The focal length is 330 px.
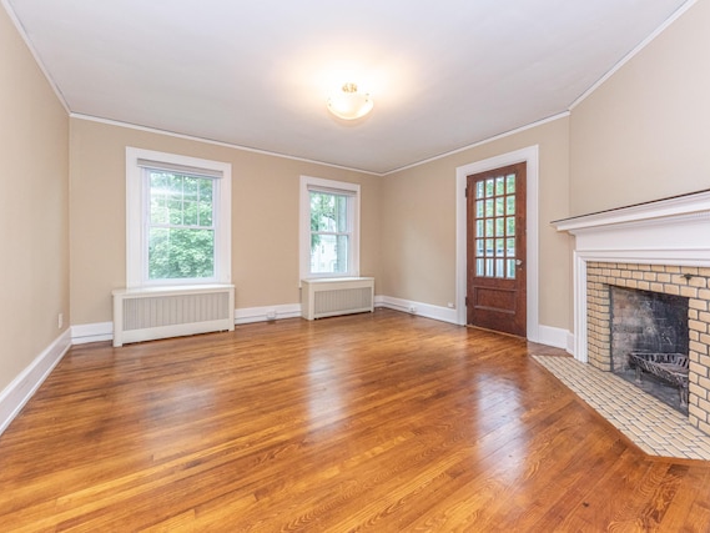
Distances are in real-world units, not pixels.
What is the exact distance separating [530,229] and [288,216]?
334 centimetres

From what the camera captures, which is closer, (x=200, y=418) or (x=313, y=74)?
(x=200, y=418)

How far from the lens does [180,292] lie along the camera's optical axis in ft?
12.7

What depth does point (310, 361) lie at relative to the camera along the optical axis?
3.12 metres

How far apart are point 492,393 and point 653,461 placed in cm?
92

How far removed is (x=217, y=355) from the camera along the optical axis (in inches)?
129

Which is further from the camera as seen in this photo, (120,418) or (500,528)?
(120,418)

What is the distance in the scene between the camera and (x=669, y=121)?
2.21 meters

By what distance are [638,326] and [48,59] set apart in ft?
17.3

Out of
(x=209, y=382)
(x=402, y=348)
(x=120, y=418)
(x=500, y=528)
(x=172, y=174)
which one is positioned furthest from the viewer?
(x=172, y=174)

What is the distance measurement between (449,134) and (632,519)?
385cm

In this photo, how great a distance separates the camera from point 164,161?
4030 mm

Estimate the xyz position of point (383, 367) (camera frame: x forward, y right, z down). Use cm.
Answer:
(296, 26, 92)

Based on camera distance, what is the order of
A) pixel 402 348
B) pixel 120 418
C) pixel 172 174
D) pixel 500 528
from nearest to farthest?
1. pixel 500 528
2. pixel 120 418
3. pixel 402 348
4. pixel 172 174

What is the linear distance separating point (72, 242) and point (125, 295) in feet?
2.68

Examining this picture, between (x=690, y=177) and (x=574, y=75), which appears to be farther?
(x=574, y=75)

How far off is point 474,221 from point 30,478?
15.1 feet

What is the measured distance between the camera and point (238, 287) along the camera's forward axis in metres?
4.63

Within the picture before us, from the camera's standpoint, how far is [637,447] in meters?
1.72

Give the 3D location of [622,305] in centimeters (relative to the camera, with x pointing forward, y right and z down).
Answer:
(277, 227, 33)

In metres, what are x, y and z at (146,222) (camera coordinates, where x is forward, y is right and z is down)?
(4.03, -2.58, -0.54)

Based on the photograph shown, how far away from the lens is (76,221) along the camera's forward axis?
11.7 feet

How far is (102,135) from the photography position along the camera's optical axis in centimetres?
368
